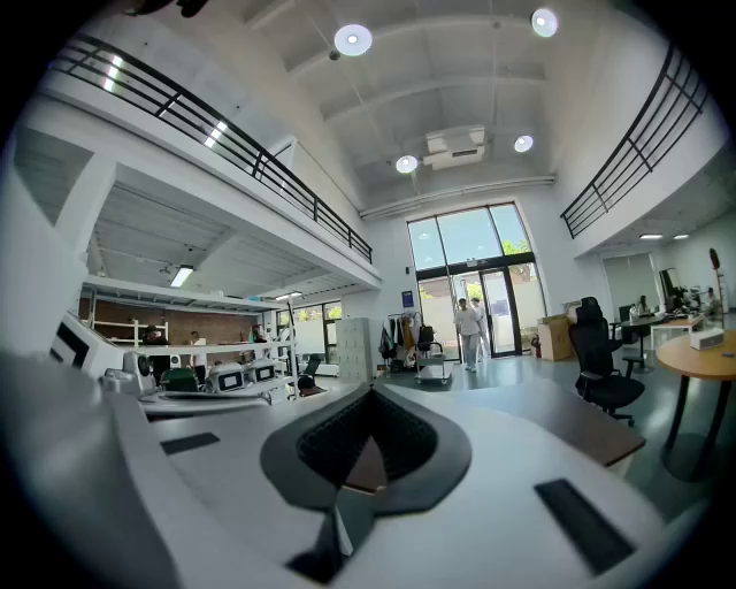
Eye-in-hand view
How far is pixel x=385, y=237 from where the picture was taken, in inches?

Roughly 204.2 inches.

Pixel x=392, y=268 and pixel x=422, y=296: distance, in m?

Straight line: 1.173 metres.

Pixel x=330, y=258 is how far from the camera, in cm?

Estimated at 278.0 centimetres.

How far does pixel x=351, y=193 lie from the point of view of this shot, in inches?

Around 175.0 inches.

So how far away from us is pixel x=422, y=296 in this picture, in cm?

Somewhere near 484.9 centimetres.

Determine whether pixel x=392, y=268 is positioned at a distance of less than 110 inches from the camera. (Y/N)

N.

